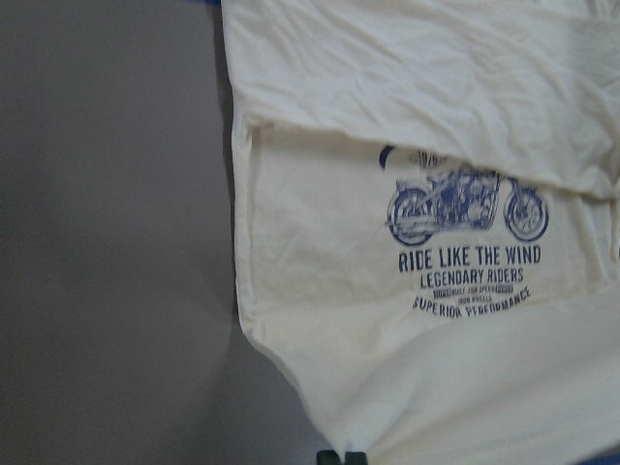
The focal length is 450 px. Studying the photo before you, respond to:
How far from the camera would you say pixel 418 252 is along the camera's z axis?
384mm

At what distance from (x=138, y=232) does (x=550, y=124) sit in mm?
389

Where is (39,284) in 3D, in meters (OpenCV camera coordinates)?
(-0.176, 0.032, 0.292)

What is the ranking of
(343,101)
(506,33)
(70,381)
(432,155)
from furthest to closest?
(506,33) → (432,155) → (343,101) → (70,381)

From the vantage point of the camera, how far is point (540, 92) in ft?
1.43

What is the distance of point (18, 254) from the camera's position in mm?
288

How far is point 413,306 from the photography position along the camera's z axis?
1.248 feet

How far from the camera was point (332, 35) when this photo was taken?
365 millimetres

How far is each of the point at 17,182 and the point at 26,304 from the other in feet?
0.26

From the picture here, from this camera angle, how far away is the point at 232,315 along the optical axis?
33.1 cm

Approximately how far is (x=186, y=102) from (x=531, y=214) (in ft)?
1.06

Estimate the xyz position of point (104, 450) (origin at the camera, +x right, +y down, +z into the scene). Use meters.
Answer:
(-0.139, 0.145, 0.301)

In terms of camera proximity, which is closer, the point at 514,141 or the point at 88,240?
the point at 88,240

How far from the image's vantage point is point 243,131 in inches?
13.28

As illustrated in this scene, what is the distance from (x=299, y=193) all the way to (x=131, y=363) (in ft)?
0.56

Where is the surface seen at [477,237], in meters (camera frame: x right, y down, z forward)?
(0.149, 0.002, 0.404)

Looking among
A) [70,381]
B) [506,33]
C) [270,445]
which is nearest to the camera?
[70,381]

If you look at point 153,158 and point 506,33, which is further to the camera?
point 506,33

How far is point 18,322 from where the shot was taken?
287 millimetres

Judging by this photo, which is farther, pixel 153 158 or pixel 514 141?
pixel 514 141

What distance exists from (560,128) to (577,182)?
0.187ft

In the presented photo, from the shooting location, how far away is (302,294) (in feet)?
1.14

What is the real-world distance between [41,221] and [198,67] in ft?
0.50
